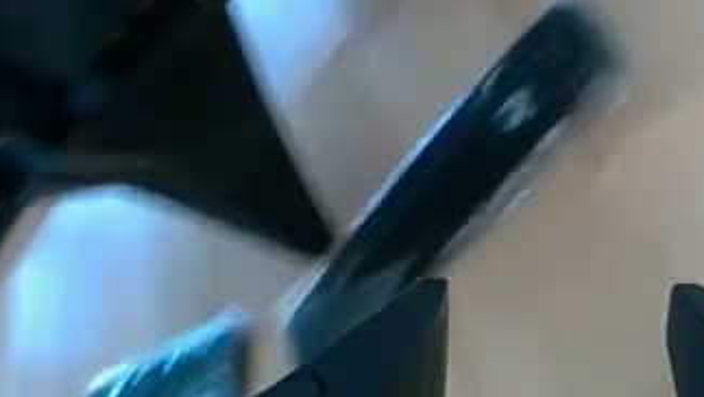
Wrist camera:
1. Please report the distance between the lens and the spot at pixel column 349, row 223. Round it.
~21 centimetres.
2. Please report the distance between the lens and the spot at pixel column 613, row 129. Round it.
~14 centimetres.
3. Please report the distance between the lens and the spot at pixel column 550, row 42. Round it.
~16 centimetres.
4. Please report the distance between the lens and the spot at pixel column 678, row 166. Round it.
~13 centimetres.
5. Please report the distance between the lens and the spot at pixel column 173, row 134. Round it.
~18 centimetres.
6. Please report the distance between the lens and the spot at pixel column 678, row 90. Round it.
~13 centimetres.
